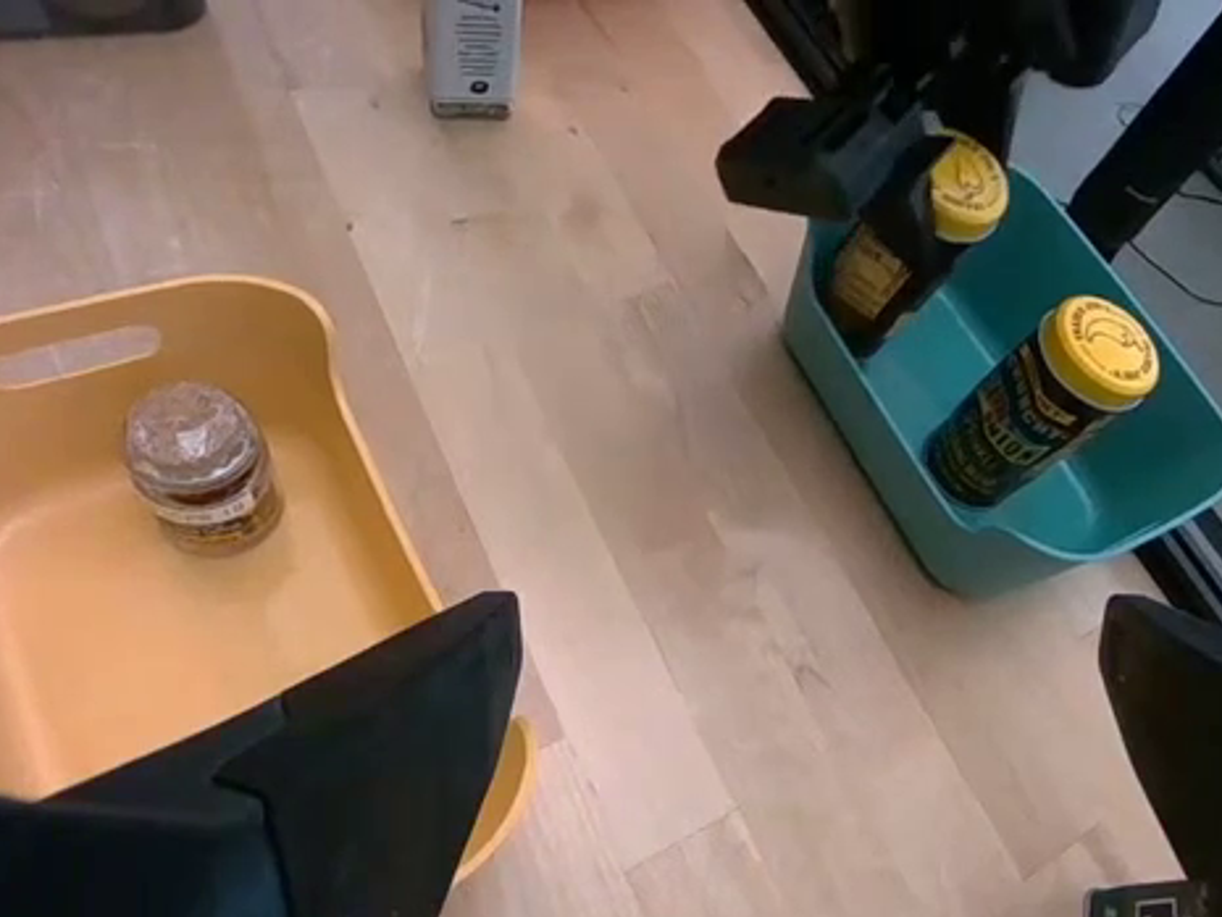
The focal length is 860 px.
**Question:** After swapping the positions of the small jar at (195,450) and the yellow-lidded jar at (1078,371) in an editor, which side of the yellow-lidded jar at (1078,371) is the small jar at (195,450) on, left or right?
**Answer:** right

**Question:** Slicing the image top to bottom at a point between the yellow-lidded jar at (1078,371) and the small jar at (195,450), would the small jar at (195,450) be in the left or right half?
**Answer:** left

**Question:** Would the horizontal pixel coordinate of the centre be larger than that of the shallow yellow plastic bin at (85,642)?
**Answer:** yes

